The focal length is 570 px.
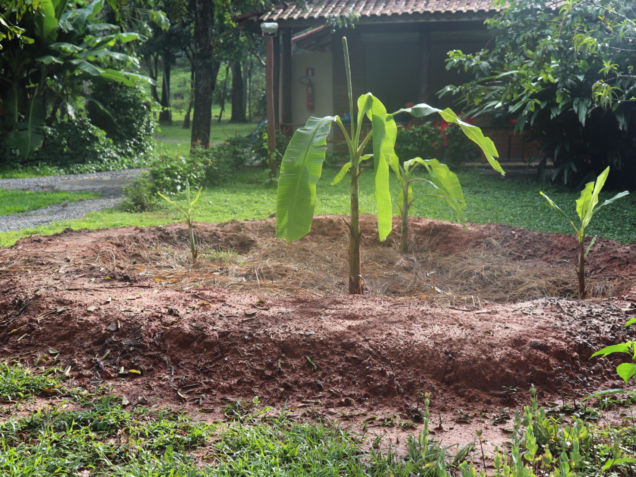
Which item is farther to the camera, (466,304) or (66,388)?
(466,304)

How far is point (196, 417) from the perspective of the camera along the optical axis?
8.45 ft

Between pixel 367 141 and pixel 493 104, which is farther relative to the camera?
pixel 493 104

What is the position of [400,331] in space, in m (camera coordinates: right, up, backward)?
(0.45, -0.50, -3.06)

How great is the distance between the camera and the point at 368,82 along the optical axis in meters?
15.5

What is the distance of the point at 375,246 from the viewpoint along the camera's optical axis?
5630mm

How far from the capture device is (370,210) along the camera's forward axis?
7877 mm

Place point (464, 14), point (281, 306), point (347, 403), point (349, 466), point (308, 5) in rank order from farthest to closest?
point (308, 5) → point (464, 14) → point (281, 306) → point (347, 403) → point (349, 466)

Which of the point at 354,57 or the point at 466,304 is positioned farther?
the point at 354,57

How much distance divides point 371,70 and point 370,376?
45.3 ft

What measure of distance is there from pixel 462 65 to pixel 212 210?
5.28 meters

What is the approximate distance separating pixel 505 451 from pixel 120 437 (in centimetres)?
155

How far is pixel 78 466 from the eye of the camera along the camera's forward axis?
7.16 ft

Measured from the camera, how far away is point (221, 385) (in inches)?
111

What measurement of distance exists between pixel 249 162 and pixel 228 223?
6015 millimetres

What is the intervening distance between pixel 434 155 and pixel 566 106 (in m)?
3.81

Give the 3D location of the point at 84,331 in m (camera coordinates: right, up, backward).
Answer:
(-1.32, -0.53, -3.24)

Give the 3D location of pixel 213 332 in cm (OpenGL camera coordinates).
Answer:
(-57, -52, -311)

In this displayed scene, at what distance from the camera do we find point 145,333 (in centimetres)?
315

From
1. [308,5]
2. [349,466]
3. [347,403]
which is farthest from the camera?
[308,5]

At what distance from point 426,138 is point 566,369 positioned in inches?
367

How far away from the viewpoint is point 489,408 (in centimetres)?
260

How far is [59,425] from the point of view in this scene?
97.0 inches
